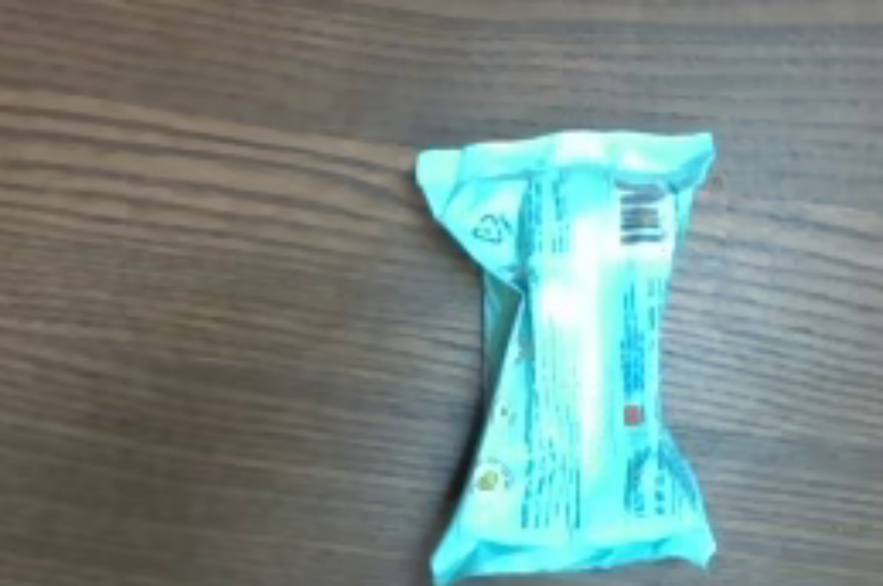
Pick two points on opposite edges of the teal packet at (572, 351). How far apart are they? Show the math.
Physical size ~ 12.3 cm
Endpoints: (564, 134), (580, 566)
Size in the image = sqrt((580 - 564)**2 + (566 - 134)**2) = 432 px
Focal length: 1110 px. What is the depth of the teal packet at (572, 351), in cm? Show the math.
Distance = focal length * physical size / size in the image = 1110 * 12.3 / 432 = 31.6 cm
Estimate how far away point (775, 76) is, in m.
0.34
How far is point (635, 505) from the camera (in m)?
0.31
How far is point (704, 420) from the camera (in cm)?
34.1
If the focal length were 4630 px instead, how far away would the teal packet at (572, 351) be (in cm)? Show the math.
Distance = focal length * physical size / size in the image = 4630 * 12.3 / 432 = 131.8 cm
